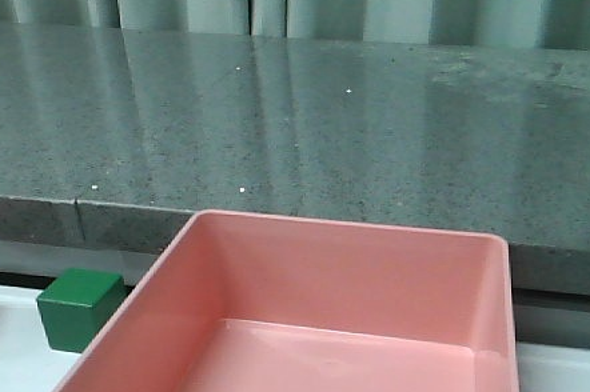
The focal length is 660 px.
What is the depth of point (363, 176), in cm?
60.2
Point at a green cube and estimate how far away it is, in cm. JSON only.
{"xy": [82, 298], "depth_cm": 51.0}
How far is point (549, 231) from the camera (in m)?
0.517
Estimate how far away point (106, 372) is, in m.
0.387
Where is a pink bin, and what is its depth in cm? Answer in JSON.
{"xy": [268, 324], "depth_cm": 55.7}
